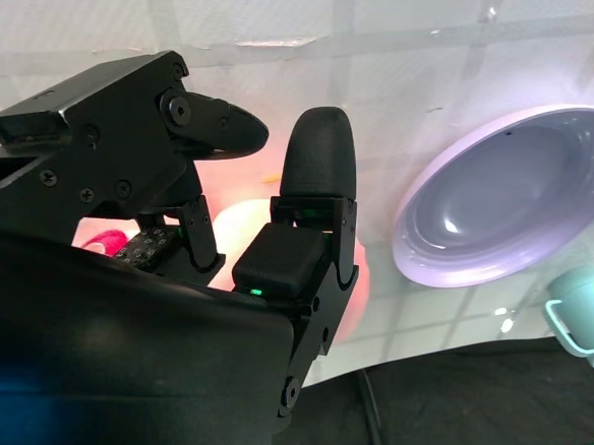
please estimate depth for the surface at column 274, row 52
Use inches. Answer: 8.8
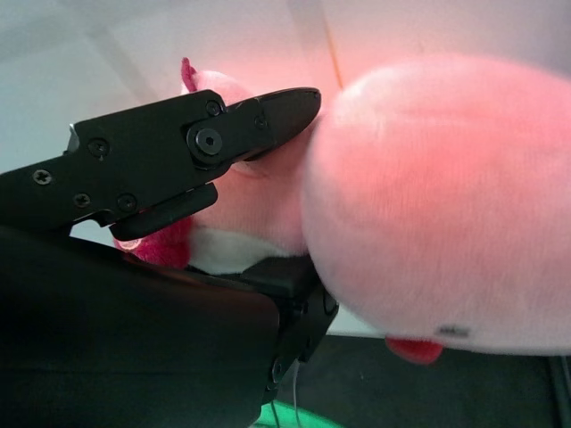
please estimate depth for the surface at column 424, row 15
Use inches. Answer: 4.8
